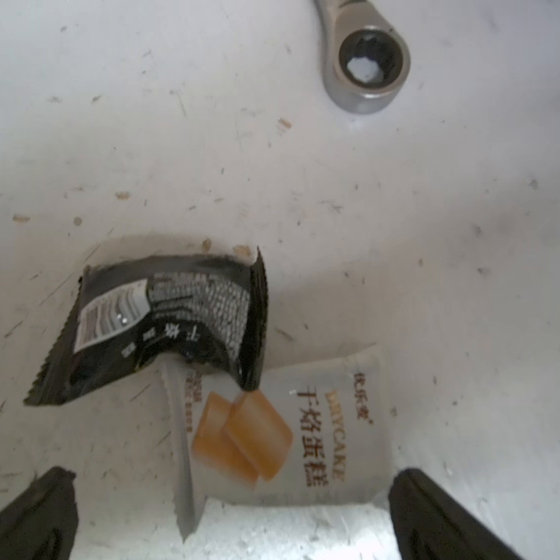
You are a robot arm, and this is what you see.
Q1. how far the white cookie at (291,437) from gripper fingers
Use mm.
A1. 26 millimeters

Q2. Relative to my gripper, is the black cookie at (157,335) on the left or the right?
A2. Left

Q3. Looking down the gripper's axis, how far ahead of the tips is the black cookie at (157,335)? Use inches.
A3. 1.2 inches

